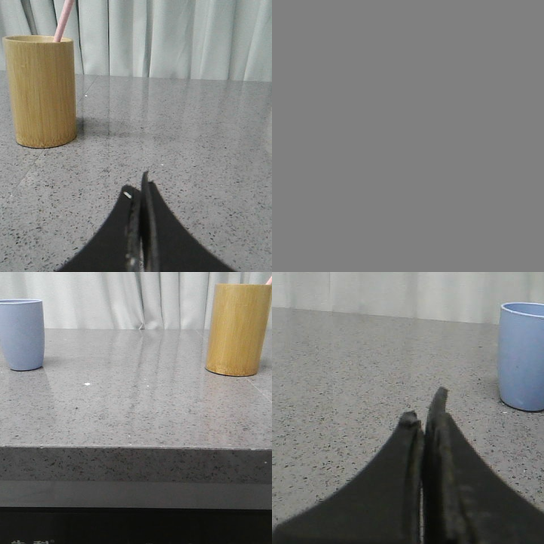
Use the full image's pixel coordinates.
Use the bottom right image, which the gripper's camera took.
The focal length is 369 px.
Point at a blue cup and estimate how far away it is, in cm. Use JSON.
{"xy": [536, 355], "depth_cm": 36.4}
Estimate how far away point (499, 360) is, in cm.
39.9
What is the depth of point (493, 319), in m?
0.796
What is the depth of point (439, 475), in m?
0.088
